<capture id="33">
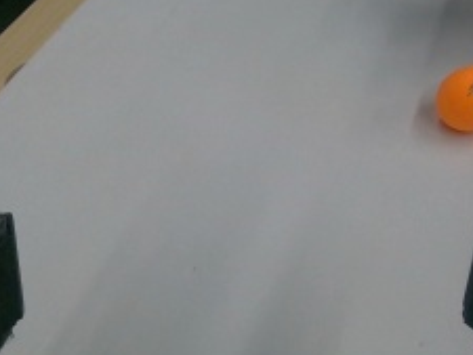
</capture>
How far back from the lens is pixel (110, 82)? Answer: around 39.1 cm
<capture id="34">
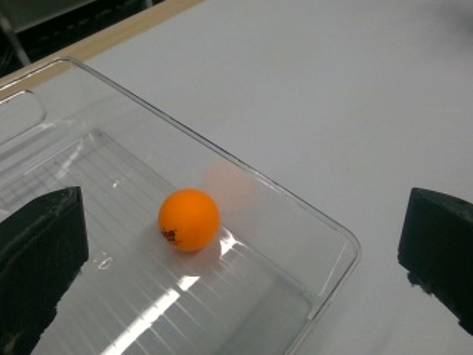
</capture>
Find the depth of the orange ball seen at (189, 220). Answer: around 19.9 cm
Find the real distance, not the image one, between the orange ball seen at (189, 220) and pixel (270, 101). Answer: around 18.1 cm
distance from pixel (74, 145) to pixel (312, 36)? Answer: around 31.9 cm
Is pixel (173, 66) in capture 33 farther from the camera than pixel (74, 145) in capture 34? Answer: yes
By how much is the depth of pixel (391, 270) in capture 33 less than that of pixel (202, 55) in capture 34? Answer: 13.6 cm
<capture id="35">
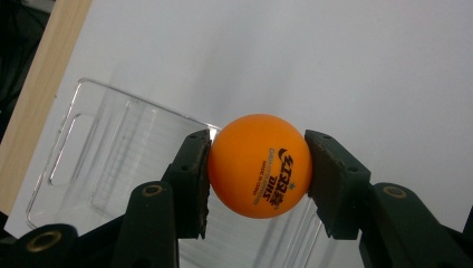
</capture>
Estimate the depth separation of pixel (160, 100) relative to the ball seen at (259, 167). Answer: around 23.7 cm
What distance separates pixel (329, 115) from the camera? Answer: around 25.6 cm
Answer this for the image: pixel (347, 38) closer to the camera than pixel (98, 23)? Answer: yes
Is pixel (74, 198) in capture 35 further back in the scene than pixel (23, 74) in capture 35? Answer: no
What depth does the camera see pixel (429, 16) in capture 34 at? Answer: around 44.5 cm
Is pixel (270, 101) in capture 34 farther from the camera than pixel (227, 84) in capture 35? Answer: yes
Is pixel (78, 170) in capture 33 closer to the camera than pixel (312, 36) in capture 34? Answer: yes
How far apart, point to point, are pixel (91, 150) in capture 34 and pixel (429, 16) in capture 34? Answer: around 46.3 cm
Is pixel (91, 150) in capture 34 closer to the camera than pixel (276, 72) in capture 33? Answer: yes
